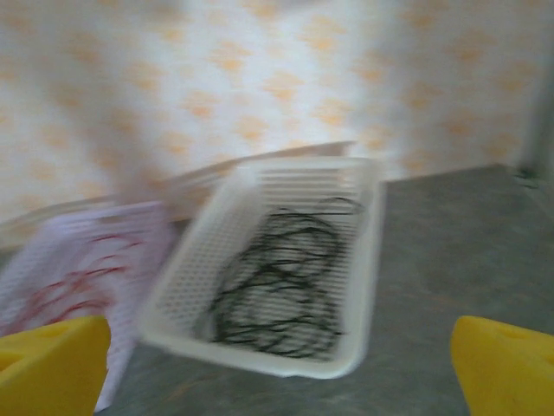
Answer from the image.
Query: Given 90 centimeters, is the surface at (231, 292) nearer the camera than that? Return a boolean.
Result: True
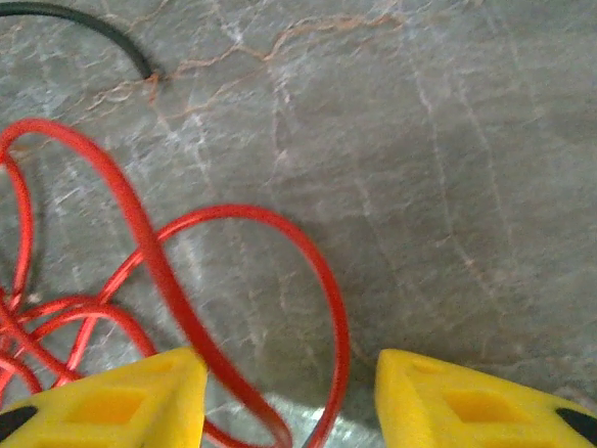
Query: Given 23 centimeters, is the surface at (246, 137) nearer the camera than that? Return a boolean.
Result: True
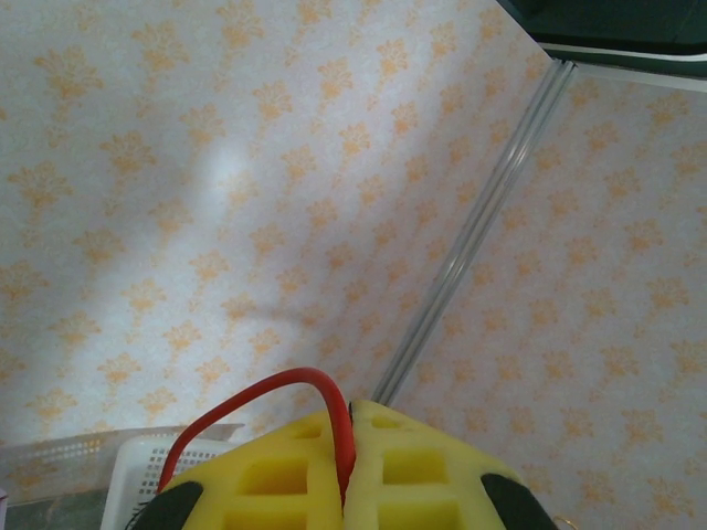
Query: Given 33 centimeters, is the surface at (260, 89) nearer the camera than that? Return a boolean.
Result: False
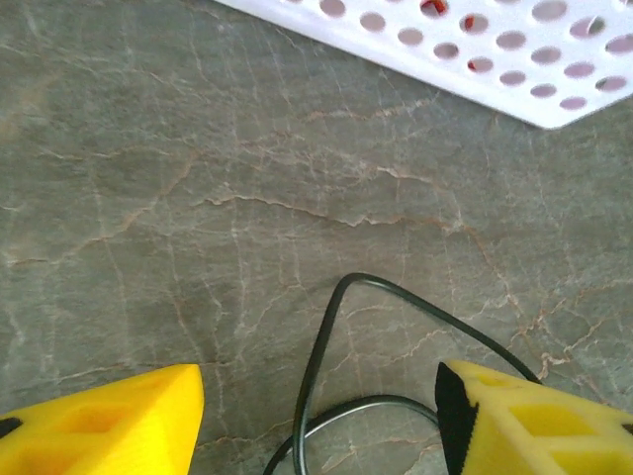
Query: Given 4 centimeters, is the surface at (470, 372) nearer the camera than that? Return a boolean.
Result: False
